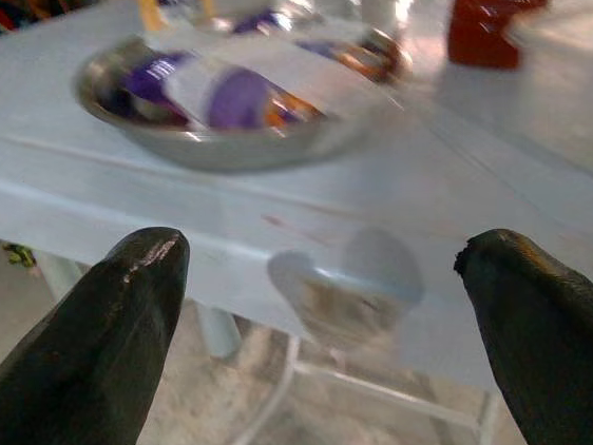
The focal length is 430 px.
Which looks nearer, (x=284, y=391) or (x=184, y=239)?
(x=184, y=239)

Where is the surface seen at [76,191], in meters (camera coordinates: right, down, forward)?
(-0.097, -0.014, 0.184)

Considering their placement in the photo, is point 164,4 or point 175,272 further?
point 164,4

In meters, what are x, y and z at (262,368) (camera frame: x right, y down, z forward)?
(-0.078, 0.327, 0.939)

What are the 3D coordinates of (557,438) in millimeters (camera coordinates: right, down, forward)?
(42, 35, 68)

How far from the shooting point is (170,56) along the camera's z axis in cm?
21.7

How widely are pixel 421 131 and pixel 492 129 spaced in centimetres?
3.4

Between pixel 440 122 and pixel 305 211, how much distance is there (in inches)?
3.72

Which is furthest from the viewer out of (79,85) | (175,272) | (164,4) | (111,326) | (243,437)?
(243,437)

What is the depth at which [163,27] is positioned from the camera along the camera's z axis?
29.2 centimetres

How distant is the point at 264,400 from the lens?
34.68 inches

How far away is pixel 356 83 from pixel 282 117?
0.136ft

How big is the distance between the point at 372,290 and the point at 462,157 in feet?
0.286

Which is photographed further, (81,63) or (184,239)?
(81,63)

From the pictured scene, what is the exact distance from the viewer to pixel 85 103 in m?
0.194

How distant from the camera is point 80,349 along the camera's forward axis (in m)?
0.058

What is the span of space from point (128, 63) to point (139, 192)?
0.096 meters

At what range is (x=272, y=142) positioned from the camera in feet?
0.574

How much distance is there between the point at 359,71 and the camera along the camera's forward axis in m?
0.207

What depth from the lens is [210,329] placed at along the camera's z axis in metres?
0.915

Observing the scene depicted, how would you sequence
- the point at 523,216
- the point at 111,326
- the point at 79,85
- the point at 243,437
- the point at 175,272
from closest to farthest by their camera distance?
the point at 111,326, the point at 175,272, the point at 523,216, the point at 79,85, the point at 243,437

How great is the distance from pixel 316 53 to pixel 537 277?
17.1 cm

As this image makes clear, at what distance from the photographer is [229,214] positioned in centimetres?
16.6
